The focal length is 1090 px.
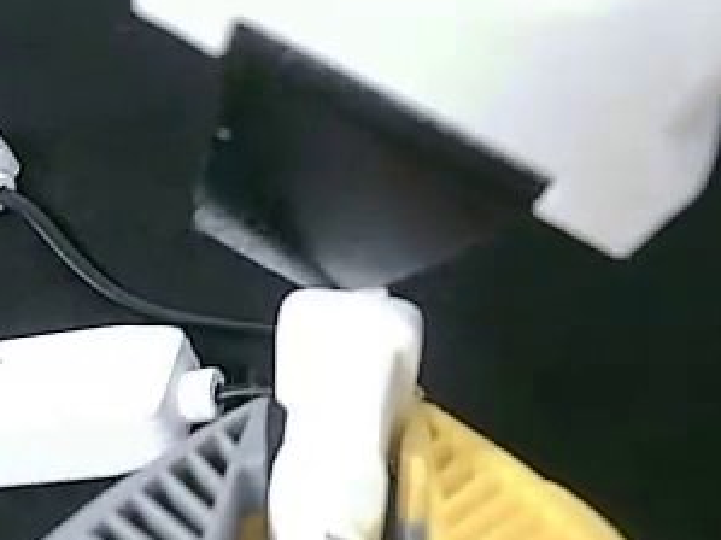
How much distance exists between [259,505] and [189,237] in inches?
8.62

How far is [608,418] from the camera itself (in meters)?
0.251

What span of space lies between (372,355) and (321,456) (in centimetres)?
1.3

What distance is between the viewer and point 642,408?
0.821 feet

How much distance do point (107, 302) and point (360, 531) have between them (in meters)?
0.218

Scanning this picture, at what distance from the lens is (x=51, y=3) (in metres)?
0.441

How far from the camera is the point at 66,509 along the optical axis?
10.62 inches

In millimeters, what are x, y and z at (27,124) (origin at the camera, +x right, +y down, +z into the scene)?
(-118, -52, 386)

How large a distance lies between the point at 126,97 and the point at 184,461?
0.289 metres

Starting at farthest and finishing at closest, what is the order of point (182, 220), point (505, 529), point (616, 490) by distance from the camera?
point (182, 220), point (616, 490), point (505, 529)

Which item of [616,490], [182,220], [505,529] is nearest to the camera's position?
[505,529]

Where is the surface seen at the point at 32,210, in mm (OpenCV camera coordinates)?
(-100, -18, 332)

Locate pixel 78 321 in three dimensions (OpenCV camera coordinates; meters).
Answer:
(-0.081, 0.015, 0.313)

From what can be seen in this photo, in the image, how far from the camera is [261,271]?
30.9 centimetres

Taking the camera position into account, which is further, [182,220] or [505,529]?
[182,220]

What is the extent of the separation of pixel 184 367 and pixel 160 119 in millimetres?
140

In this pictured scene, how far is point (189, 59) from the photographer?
0.389 meters

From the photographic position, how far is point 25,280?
330 mm

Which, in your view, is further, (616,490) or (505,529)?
(616,490)

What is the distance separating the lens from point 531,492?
10.7 centimetres

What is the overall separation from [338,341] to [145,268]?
20.7 cm

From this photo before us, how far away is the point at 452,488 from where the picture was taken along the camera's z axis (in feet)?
0.367
